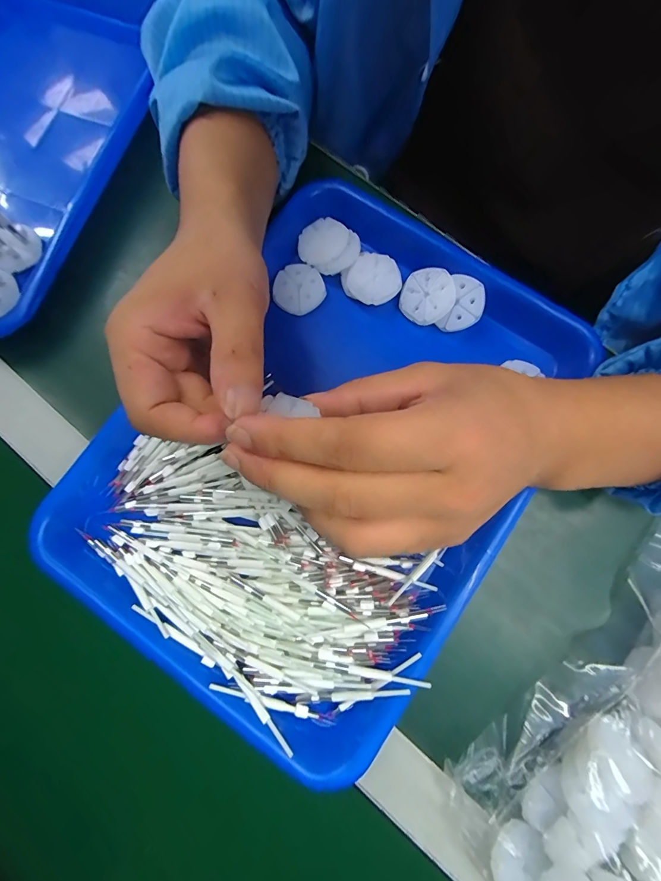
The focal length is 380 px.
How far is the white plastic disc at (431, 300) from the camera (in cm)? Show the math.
Edges: (427, 267), (427, 326)
True size: about 4.2 cm
Size in the image = 326 - 267 = 59 px
Depth = focal length * true size / size in the image = 380 * 4.2 / 59 = 27.1 cm
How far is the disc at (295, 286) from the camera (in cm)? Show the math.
Edges: (271, 290), (326, 290)
True size: about 4.1 cm
Size in the image = 326 - 271 = 55 px
Depth = focal length * true size / size in the image = 380 * 4.1 / 55 = 28.3 cm
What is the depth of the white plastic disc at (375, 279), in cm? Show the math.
Edges: (340, 278), (402, 278)
True size: about 4.4 cm
Size in the image = 402 - 340 = 62 px
Depth = focal length * true size / size in the image = 380 * 4.4 / 62 = 27.0 cm
